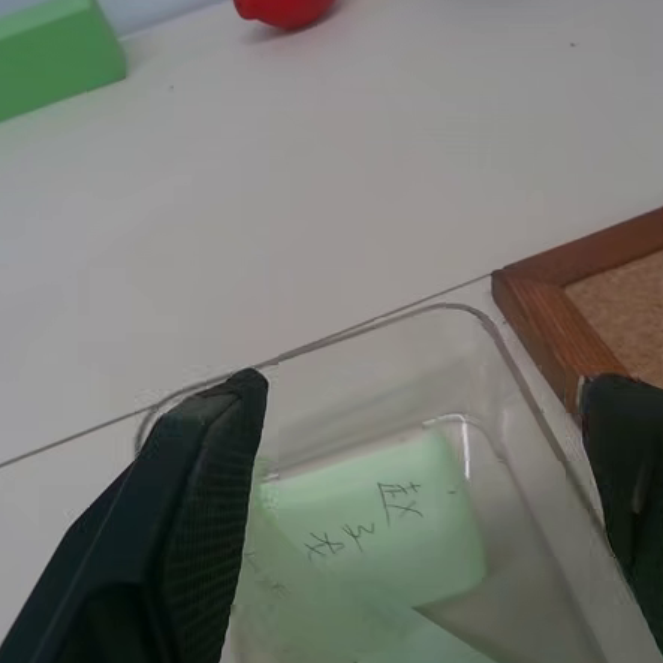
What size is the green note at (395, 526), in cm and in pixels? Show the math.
Real size ~ 4.6 cm
Edges: (306, 557), (470, 502)
Size in pixels = sqrt((470 - 306)**2 + (557 - 502)**2) = 173 px
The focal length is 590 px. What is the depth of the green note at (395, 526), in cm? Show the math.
Distance from the camera = focal length * real size / size in pixels = 590 * 4.6 / 173 = 15.7 cm
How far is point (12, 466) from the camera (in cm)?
21.0
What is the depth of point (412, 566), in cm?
15.4
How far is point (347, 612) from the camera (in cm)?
14.9
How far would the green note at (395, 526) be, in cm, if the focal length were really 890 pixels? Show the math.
Distance from the camera = focal length * real size / size in pixels = 890 * 4.6 / 173 = 23.7 cm
